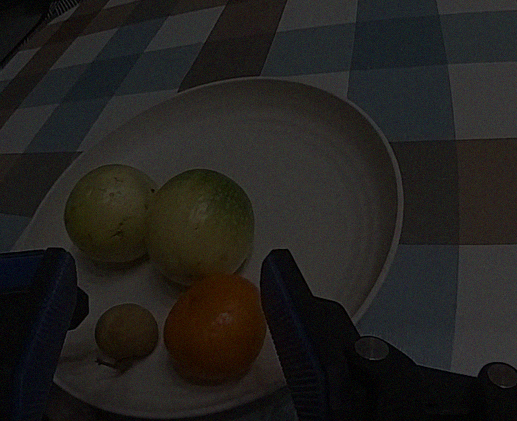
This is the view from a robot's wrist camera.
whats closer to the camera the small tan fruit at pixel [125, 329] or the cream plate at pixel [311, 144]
The small tan fruit is closest.
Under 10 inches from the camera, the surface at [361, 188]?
yes
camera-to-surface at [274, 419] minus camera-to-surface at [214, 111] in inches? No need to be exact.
Just about -4 inches.
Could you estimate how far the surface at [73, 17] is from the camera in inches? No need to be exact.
I'd say 21 inches.
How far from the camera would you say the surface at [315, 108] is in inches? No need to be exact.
Estimated at 10 inches.
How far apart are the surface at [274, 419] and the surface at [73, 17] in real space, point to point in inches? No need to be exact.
The distance is about 22 inches.
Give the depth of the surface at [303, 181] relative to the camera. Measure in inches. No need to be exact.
9 inches or so.
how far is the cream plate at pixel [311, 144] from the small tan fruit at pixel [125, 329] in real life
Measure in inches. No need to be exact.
They're about 5 inches apart.
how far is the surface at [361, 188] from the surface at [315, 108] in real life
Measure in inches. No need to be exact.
About 2 inches apart.
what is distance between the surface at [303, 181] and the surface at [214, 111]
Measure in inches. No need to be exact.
Estimated: 3 inches.
